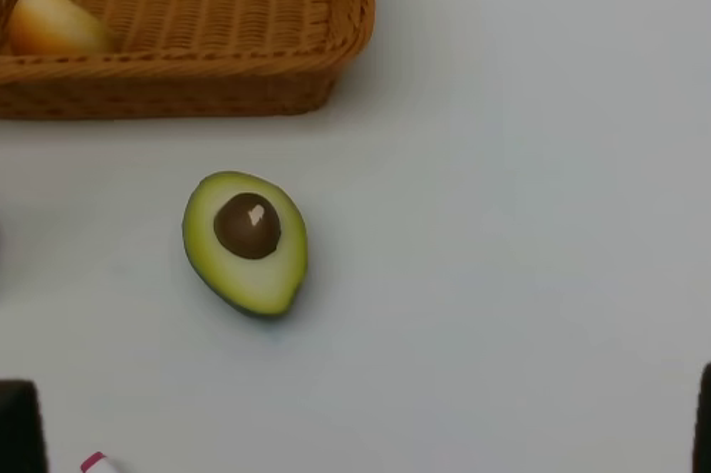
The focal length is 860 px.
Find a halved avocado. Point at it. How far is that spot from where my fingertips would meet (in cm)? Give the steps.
Where the fingertips would meet: pixel (372, 417), depth ≈ 12.0 cm
Halved avocado: pixel (247, 241), depth ≈ 44.0 cm
Forward = object depth − fingertip depth = 44.0 − 12.0 = 32.0 cm
Right of the fingertips ≈ -5.2 cm
Down from the fingertips ≈ -0.8 cm
Distance = √(forward² + right² + down²) = √(32.0² + (-5.2)² + (-0.8)²) = 32.4 cm
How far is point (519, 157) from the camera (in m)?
0.528
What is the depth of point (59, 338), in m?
0.459
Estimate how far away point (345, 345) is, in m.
0.443
